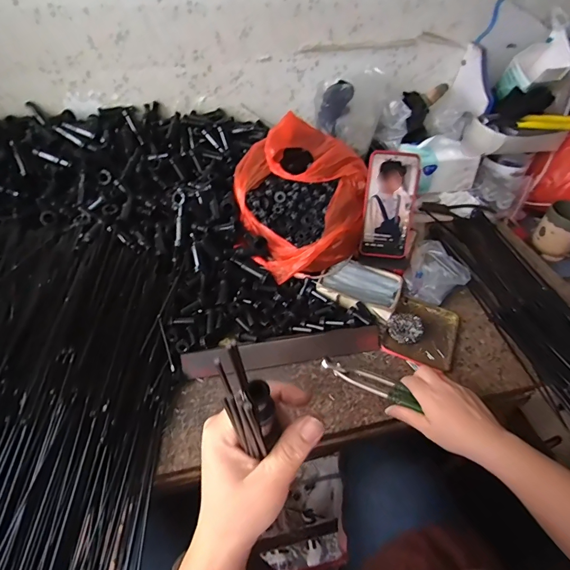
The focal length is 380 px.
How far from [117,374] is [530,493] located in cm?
47.3

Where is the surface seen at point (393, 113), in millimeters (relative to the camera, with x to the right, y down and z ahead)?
(226, -359, 797)

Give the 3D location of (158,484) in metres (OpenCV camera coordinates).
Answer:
(-0.148, 0.232, 0.445)

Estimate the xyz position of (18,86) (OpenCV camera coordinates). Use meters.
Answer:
(-0.488, -0.363, 0.698)

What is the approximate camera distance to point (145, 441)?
462 mm

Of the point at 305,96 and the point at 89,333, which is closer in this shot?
the point at 89,333

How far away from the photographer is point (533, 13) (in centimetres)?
84.1

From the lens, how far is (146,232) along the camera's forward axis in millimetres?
626

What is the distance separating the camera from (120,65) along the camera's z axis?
0.71m

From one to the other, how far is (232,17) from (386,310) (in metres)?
0.60

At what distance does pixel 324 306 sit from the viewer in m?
0.61

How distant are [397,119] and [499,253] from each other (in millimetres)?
341

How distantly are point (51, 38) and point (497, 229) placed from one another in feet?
2.96

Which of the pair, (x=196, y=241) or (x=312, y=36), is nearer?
(x=196, y=241)

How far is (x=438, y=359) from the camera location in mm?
572

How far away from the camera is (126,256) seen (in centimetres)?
58.7

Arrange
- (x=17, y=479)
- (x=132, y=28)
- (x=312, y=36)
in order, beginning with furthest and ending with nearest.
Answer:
(x=312, y=36) > (x=132, y=28) > (x=17, y=479)

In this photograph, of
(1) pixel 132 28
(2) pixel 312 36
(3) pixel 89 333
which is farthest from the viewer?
(2) pixel 312 36

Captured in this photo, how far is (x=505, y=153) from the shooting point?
83.0 cm

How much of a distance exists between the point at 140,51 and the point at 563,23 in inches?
34.68

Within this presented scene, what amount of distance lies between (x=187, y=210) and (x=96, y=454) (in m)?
0.36

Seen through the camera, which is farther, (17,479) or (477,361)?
(477,361)

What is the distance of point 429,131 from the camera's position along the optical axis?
86.7 centimetres
